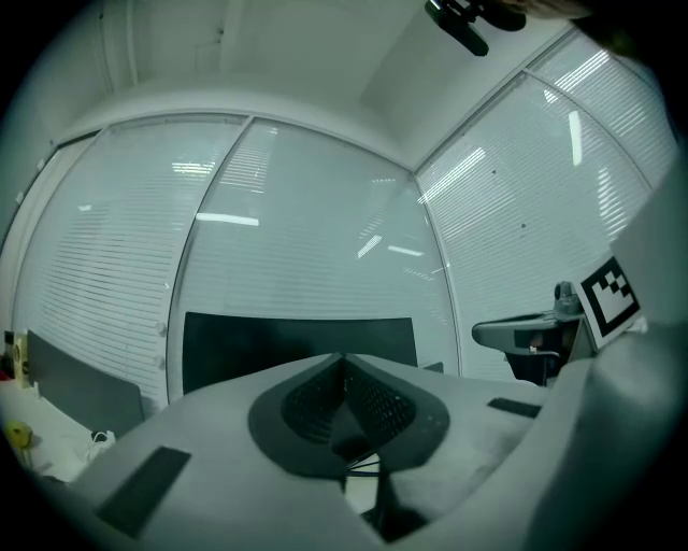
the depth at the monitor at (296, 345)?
That's 29.0 centimeters.
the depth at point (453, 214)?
That's 85.9 centimeters.
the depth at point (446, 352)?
That's 70.7 centimeters.
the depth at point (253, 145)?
That's 62.7 centimeters.
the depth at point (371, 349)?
That's 39.1 centimeters.
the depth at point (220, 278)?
That's 43.3 centimeters.
